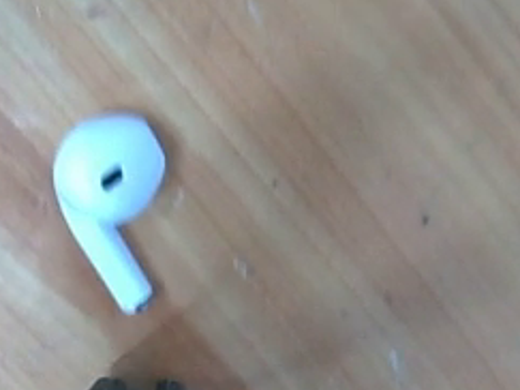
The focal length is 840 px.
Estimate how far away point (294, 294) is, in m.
0.140
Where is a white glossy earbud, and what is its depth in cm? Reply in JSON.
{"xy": [108, 168], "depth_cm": 12.6}
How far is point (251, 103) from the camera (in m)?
0.125
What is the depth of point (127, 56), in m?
0.123
